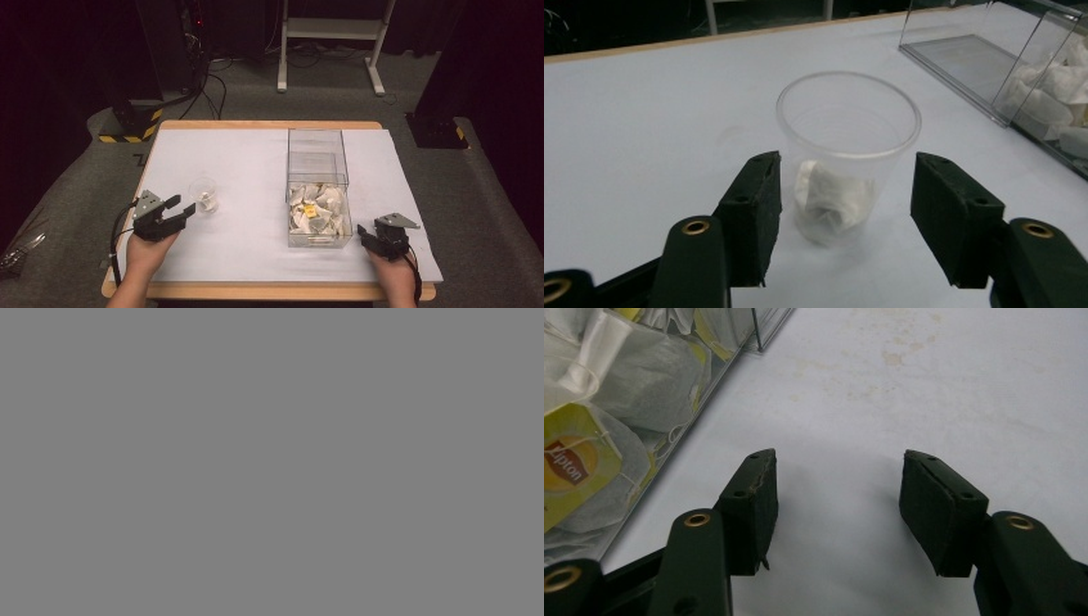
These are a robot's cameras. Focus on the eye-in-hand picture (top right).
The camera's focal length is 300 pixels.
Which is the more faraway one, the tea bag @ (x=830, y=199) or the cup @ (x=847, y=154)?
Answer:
tea bag
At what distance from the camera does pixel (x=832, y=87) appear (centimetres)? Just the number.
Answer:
16.8
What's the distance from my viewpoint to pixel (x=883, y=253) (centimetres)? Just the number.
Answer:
19.6
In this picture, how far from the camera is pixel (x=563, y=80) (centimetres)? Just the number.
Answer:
31.0
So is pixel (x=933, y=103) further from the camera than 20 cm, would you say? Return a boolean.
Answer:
true
